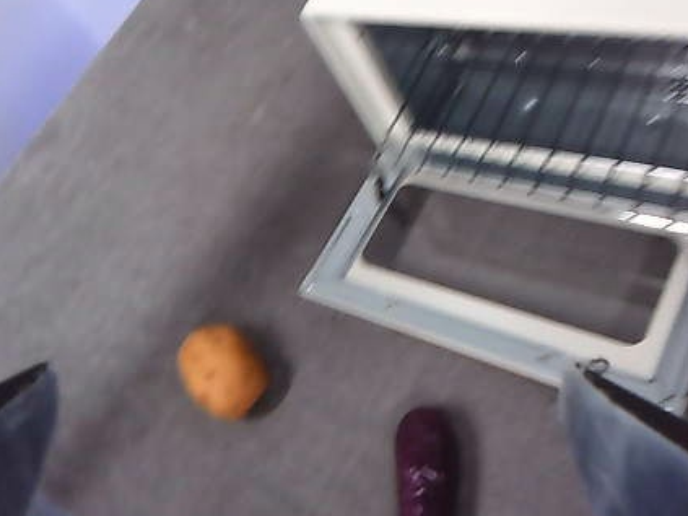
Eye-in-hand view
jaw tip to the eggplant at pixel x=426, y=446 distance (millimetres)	388
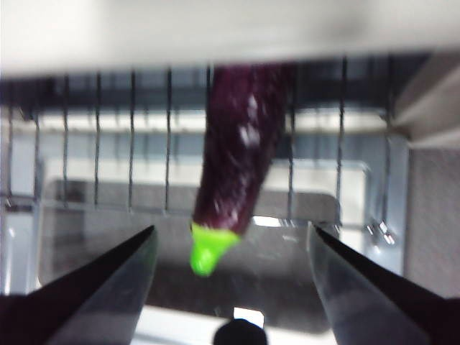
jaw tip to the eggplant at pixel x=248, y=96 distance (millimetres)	70
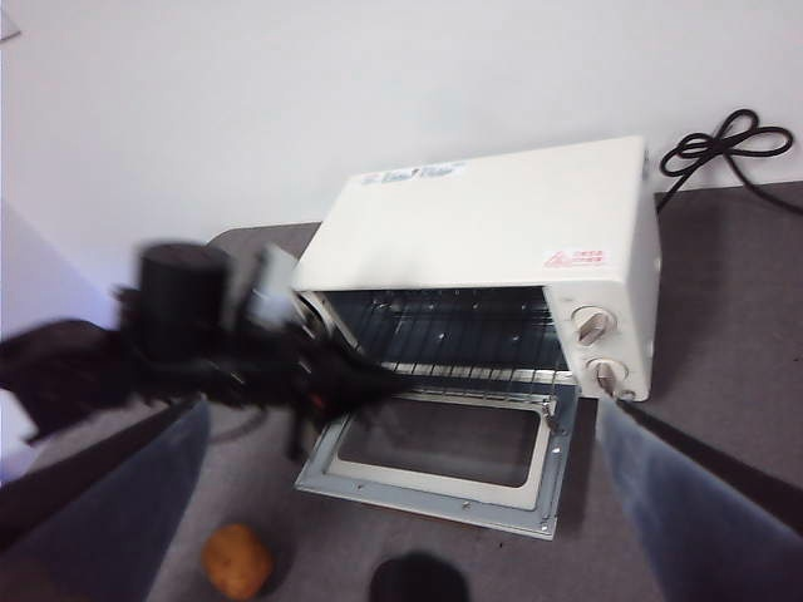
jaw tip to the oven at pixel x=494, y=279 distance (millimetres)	384
